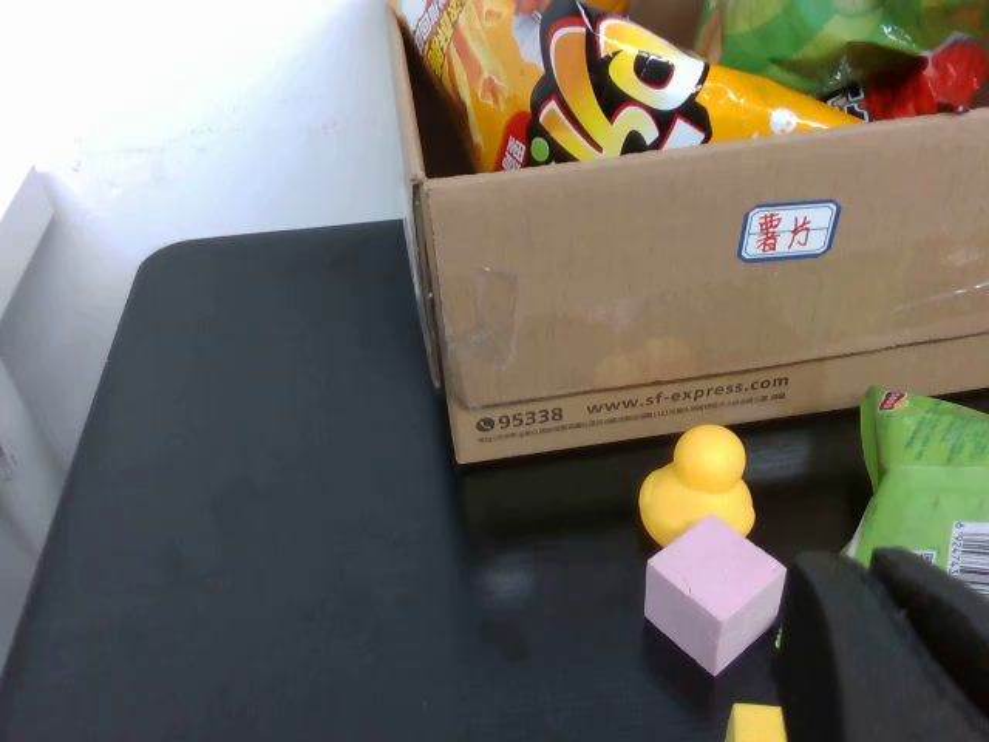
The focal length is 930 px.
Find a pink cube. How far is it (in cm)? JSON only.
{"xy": [713, 583], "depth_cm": 35.2}
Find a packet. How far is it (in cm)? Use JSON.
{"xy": [550, 81], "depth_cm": 37.8}
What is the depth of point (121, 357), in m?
0.54
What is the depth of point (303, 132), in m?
0.58
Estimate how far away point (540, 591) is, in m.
0.39
